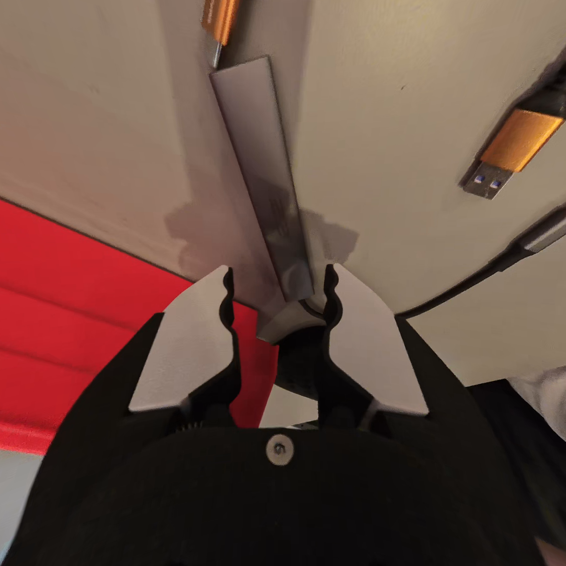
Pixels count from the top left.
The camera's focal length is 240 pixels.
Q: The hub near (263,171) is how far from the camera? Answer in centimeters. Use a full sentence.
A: The distance from the camera to the hub near (263,171) is 10.3 centimeters.
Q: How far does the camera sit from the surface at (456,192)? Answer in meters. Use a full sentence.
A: From where the picture was taken, the surface at (456,192) is about 0.108 meters away.
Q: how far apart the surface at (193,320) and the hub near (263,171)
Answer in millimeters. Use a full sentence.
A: The actual distance between the surface at (193,320) and the hub near (263,171) is close to 69 millimeters.
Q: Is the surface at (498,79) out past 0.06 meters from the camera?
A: Yes.
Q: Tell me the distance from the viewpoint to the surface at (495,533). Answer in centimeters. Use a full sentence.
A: Relative to the camera, the surface at (495,533) sits at a depth of 4.2 centimeters.
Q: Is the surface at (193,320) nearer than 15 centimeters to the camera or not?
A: Yes.
